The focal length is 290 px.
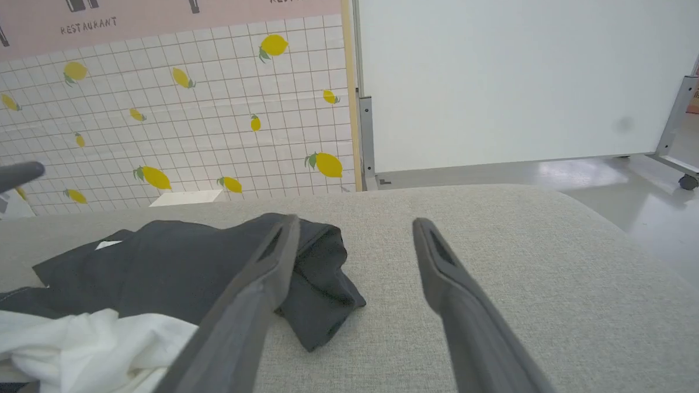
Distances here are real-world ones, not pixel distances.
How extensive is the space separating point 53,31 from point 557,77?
5.071ft

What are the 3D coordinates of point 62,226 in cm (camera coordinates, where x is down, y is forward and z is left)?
(4.6, 41.2, 43.5)

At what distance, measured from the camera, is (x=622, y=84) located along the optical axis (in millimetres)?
969

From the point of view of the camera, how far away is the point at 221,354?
0.061m

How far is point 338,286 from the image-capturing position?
0.224 metres

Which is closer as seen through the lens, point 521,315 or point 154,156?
point 521,315

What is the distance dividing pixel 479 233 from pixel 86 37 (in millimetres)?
1083

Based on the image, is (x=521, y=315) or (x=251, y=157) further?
(x=251, y=157)

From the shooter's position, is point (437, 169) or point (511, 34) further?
point (437, 169)

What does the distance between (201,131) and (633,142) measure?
154.8 centimetres

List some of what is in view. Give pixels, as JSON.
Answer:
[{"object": "garment", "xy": [174, 263]}]

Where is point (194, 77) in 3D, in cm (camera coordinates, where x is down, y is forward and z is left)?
(-33.9, 80.2, 44.1)

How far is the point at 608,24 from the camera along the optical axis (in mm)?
884

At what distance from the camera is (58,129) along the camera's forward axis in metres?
0.878

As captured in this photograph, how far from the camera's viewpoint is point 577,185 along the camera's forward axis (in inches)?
42.58

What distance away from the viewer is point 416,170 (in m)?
1.155

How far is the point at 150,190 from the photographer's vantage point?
990 mm

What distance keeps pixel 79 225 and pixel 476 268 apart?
0.541 m
